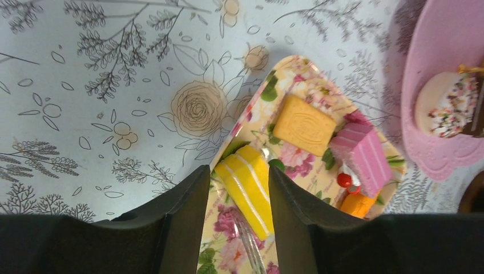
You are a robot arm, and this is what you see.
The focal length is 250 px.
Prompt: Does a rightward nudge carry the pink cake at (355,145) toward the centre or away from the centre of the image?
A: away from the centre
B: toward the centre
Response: A: away from the centre

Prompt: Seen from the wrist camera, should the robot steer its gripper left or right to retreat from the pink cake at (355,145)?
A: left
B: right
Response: A: left

